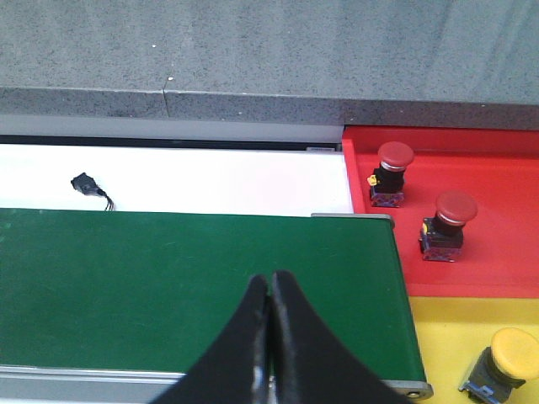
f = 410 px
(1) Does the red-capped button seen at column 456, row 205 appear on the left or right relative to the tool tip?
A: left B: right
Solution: B: right
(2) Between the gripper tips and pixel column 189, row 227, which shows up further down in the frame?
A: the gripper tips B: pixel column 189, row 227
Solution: A: the gripper tips
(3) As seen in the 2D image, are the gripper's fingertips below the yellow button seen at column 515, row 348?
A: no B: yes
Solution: A: no
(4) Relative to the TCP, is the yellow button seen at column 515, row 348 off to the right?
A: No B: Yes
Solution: B: Yes
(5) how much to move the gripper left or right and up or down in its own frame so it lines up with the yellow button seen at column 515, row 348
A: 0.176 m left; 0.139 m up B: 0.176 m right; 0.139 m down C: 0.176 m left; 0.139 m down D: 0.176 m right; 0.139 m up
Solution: B: 0.176 m right; 0.139 m down
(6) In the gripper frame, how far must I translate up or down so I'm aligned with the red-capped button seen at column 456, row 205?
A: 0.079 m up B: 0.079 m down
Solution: B: 0.079 m down
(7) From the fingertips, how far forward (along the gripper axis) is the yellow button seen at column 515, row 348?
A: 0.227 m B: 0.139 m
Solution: B: 0.139 m
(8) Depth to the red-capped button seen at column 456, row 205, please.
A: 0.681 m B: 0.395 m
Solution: B: 0.395 m
